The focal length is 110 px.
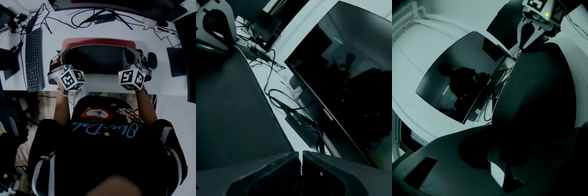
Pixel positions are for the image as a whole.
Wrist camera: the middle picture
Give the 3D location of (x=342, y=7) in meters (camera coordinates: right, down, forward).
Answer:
(0.185, -0.357, 0.355)

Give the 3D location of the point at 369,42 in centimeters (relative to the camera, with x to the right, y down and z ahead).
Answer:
(22.5, -17.1, 28.6)

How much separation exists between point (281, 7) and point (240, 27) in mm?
754

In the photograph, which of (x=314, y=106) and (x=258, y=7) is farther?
(x=258, y=7)

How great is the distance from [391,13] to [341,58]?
50.3cm

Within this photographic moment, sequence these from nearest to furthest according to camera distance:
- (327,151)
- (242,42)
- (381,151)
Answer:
(381,151), (327,151), (242,42)

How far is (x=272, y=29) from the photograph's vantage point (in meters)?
0.778

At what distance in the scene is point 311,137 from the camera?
34.2 cm

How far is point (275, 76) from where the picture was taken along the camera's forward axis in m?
0.598

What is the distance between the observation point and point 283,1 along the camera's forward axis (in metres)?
1.276

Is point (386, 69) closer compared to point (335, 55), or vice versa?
point (386, 69)

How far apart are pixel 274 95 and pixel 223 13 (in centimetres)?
31.7

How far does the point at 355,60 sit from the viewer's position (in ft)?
1.008

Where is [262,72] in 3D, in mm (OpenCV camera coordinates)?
(-150, -121, 523)

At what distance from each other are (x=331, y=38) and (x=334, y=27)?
0.051 meters

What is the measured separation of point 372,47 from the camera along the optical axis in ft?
0.910

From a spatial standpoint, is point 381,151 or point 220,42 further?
point 381,151

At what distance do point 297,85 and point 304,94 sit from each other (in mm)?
65

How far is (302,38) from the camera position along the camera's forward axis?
741mm

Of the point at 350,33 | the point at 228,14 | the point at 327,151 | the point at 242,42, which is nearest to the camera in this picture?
the point at 228,14

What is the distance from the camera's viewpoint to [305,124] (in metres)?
0.368

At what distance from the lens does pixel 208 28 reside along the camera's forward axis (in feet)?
0.594

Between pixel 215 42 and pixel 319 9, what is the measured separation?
800 mm
